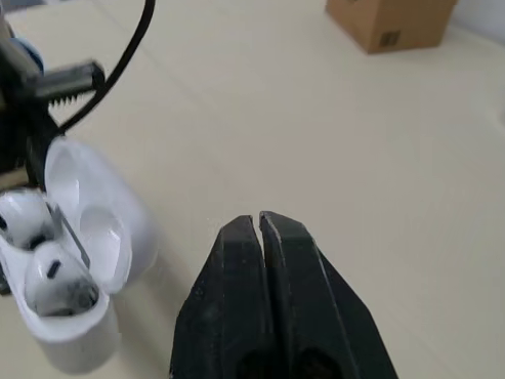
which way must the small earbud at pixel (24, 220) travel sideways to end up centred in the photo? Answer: right
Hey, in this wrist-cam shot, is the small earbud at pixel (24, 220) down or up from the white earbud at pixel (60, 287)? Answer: up
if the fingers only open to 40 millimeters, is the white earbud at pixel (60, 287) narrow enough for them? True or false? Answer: true
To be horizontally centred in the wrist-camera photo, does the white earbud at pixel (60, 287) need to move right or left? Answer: right
